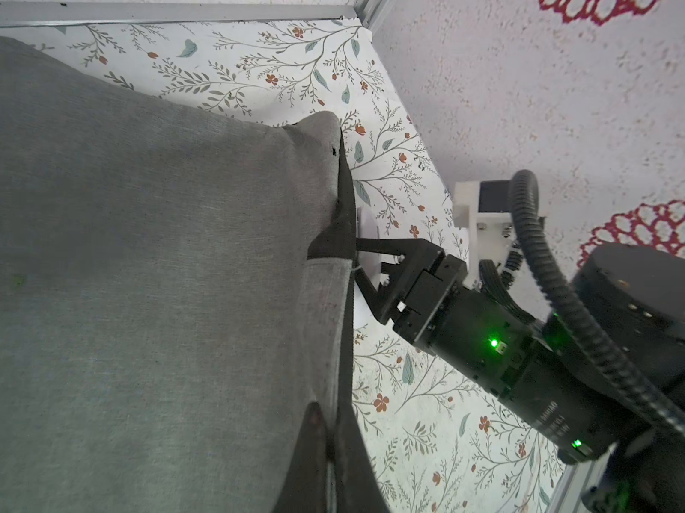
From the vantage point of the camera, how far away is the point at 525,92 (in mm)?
388

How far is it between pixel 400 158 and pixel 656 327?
12.21 inches

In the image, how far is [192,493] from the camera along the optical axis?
0.19 meters

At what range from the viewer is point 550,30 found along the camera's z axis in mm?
347

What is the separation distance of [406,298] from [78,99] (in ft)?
0.96

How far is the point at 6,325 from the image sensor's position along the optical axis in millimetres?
178

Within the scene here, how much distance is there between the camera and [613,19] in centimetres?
30.8

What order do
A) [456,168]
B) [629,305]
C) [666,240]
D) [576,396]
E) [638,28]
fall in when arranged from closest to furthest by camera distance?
1. [629,305]
2. [576,396]
3. [638,28]
4. [666,240]
5. [456,168]

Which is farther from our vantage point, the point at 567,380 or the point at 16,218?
the point at 16,218

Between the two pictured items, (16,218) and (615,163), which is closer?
(16,218)

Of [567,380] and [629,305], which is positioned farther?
[567,380]

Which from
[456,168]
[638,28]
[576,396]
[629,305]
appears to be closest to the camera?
[629,305]

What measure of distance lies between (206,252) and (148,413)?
0.365 feet

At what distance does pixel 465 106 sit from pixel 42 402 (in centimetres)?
55.8

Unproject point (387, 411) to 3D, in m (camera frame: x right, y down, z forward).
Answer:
(0.046, 0.150, 0.298)

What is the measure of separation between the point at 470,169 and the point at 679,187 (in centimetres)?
23.6

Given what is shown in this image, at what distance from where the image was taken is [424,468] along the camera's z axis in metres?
0.30

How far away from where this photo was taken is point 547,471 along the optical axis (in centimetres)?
38.4

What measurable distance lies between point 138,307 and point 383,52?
0.54 meters

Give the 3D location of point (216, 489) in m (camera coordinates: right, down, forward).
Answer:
(-0.084, 0.146, 0.193)

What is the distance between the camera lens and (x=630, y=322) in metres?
0.13

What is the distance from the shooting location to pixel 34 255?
0.19 metres

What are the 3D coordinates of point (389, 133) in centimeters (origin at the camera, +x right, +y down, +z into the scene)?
(6.3, -15.8, 39.0)
